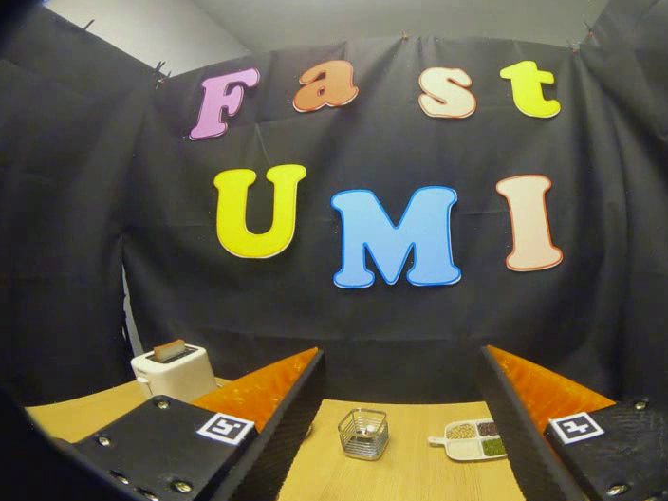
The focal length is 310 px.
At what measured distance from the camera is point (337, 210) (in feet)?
2.712

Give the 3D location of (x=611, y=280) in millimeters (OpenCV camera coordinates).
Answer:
(702, 107, 563)

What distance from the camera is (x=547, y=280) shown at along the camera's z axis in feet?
2.131

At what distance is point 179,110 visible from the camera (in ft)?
3.512

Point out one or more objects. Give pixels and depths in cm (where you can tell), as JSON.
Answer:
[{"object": "small clear glass cup", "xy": [363, 433]}, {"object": "wooden table", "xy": [409, 494]}, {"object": "white toaster", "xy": [174, 372], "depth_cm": 58.5}, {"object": "white divided dish", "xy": [474, 440], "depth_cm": 44.5}]

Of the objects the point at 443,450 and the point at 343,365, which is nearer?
the point at 443,450

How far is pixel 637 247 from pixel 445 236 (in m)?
0.519

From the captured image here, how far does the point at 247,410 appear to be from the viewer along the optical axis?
0.094m

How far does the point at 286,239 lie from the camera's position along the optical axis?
0.865 meters

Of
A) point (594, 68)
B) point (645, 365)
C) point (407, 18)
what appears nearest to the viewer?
point (645, 365)

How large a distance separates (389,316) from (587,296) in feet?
1.770

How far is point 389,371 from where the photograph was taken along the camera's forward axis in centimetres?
75.3

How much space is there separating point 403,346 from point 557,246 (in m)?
0.500

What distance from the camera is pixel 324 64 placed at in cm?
89.7

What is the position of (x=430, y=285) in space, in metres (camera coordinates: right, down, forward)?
(0.236, 0.101, 0.741)

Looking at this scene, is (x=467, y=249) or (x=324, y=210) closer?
(x=467, y=249)

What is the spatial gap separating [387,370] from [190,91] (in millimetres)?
1401

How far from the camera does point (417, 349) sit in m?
0.738
